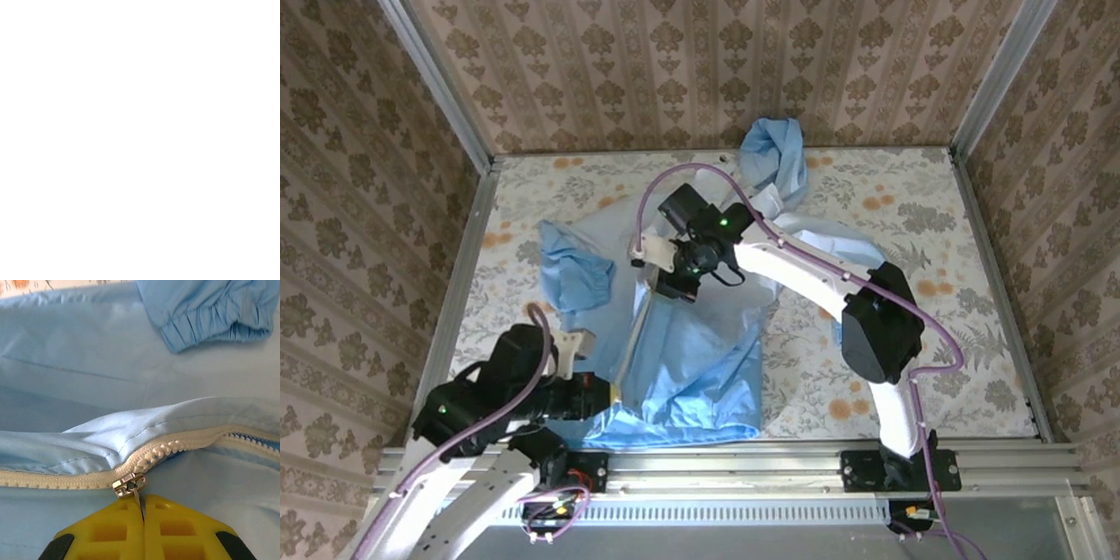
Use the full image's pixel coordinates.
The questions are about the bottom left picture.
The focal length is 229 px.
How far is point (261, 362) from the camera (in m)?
0.208
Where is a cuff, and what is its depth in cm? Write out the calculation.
Position in the image: (216, 315)
Opposite edges: (161, 328), (273, 311)
Span in pixels = √((273 - 161)² + (328 - 311)²) = 113 px
True span ≈ 10.0 cm
Depth = focal length × true span / span in pixels = 229 × 10.0 / 113 = 20.3 cm
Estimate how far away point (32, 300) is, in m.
0.241
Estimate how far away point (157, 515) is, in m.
0.073
